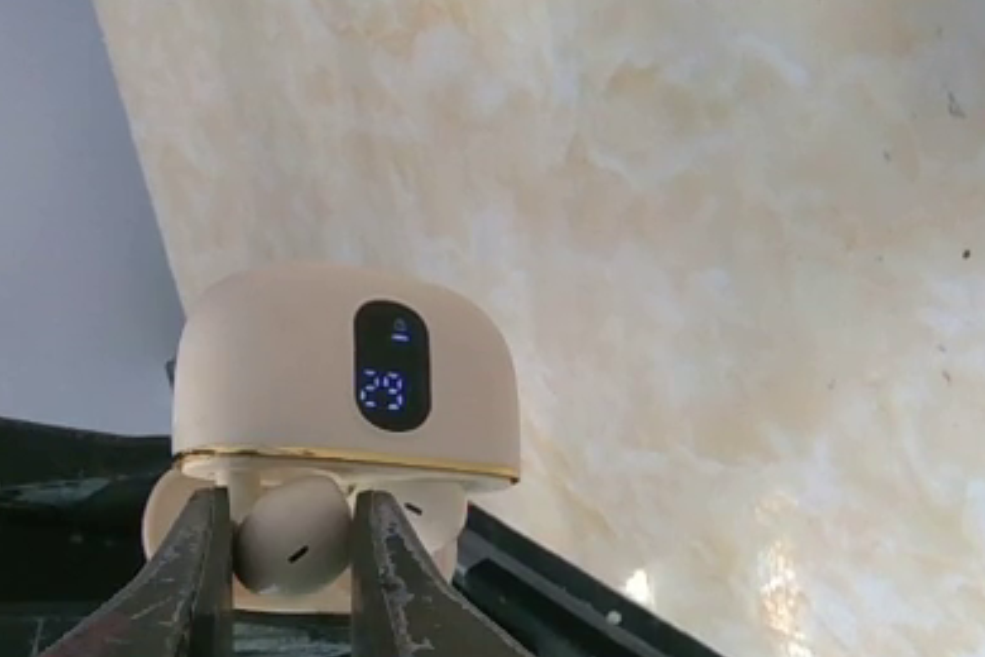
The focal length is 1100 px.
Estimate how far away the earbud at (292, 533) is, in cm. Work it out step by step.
Real span ~ 1.5 cm
Edges: (292, 483), (292, 597)
Span in pixels = 597 - 483 = 114 px
Distance = focal length * real span / span in pixels = 1100 * 1.5 / 114 = 14.5 cm
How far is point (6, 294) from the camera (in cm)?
71.1
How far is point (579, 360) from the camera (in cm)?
34.6
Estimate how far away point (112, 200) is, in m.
0.729
